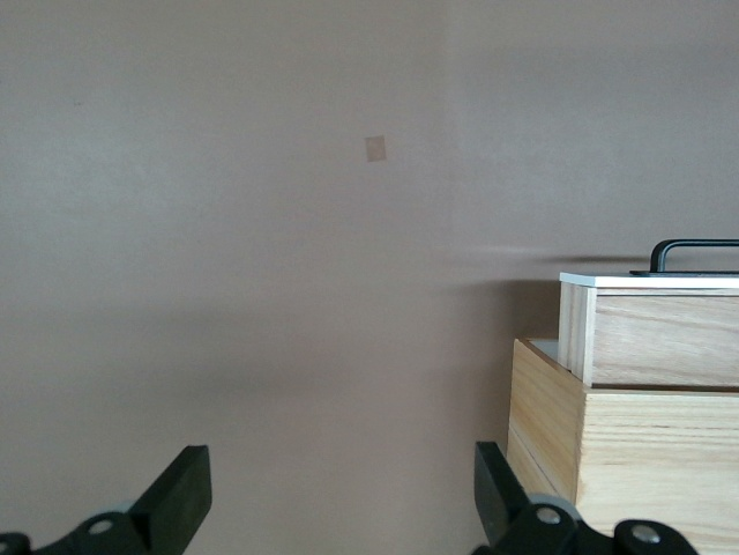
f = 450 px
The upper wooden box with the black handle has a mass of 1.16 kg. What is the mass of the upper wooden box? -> 1.16 kg
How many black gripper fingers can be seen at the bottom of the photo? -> Two
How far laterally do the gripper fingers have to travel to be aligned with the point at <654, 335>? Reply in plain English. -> From here, 27 centimetres to the right.
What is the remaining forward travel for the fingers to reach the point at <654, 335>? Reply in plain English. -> Approx. 25 centimetres.
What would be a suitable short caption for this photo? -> Stacked wooden boxes beside a plain wall
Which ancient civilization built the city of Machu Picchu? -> Machu Picchu was built by the Inca civilization in the 15th century.
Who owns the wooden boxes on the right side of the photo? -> The photo doesn't show who owns them, so I can't tell.
